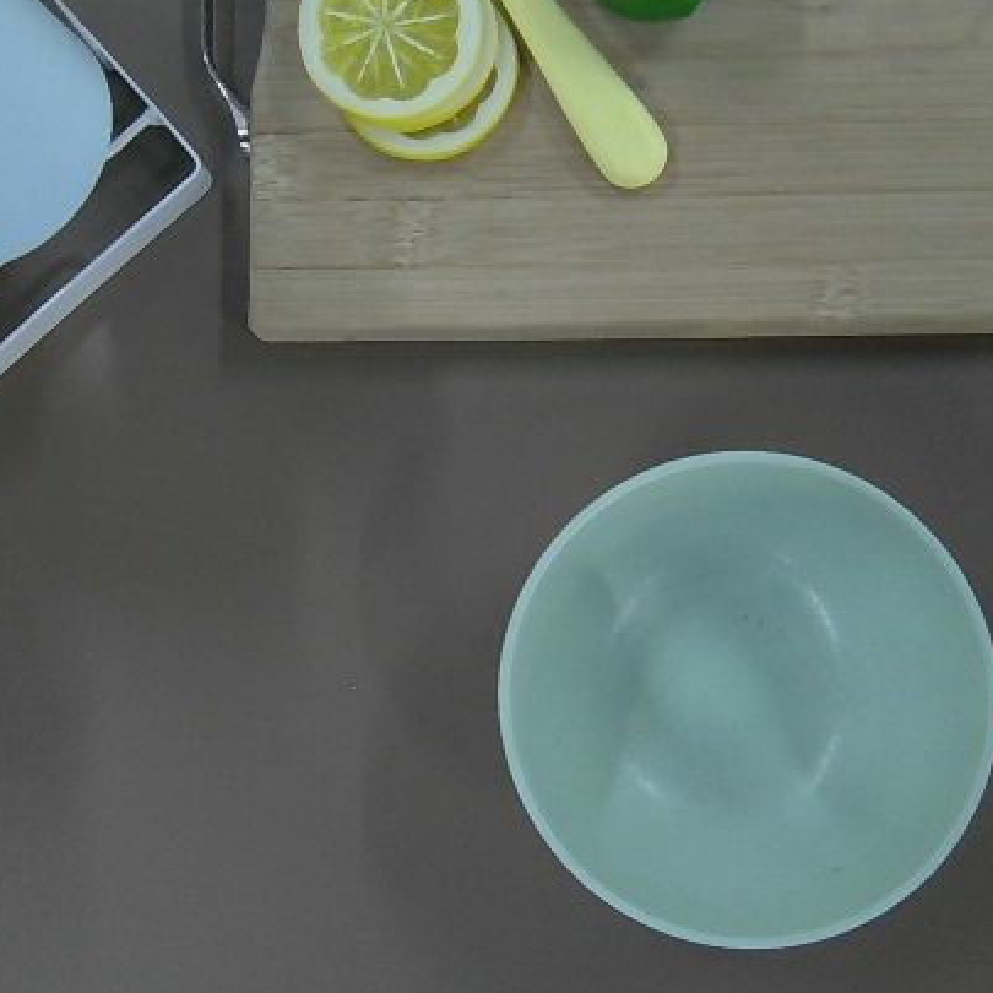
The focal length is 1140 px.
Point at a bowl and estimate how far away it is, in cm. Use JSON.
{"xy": [751, 670], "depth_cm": 36.9}
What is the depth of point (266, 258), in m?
0.37
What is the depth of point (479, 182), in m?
0.37
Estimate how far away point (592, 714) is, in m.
0.36
